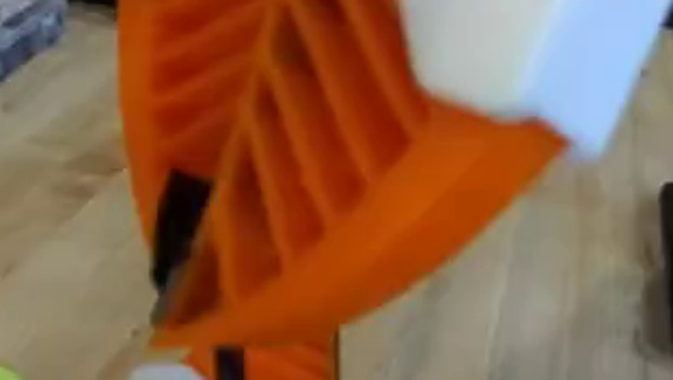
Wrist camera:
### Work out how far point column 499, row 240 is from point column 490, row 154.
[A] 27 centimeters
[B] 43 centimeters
B

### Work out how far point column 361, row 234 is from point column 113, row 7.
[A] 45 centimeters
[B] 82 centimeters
B

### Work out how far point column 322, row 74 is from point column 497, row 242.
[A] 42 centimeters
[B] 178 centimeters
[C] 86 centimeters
A

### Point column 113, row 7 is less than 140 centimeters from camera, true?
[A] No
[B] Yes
B

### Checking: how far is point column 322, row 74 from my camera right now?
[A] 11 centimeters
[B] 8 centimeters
A

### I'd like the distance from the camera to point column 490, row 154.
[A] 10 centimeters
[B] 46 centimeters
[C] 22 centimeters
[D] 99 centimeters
A

